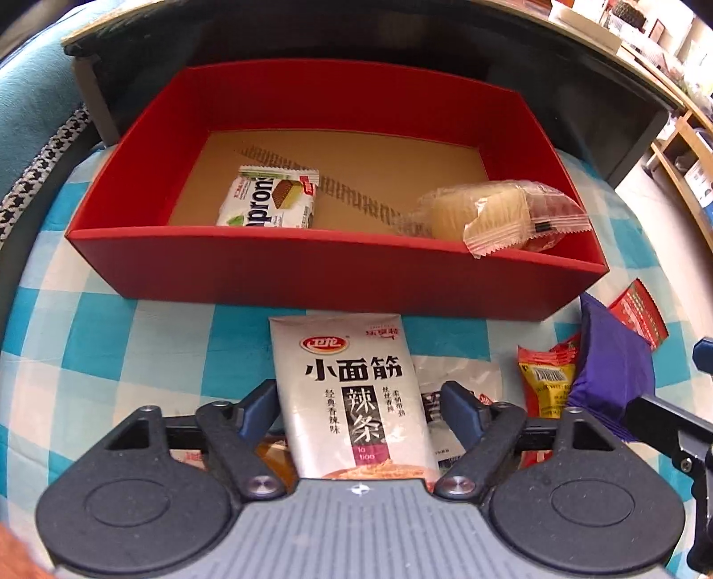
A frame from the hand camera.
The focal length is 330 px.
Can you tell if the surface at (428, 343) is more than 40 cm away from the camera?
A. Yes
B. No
B
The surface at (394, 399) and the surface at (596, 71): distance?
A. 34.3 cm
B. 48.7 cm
A
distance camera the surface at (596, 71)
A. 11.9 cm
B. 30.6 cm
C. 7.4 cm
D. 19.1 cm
D
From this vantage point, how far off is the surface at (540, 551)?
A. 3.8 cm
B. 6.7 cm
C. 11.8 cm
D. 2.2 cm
A
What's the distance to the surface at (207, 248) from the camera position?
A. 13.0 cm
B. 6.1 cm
A
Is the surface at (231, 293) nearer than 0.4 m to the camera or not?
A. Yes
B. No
A
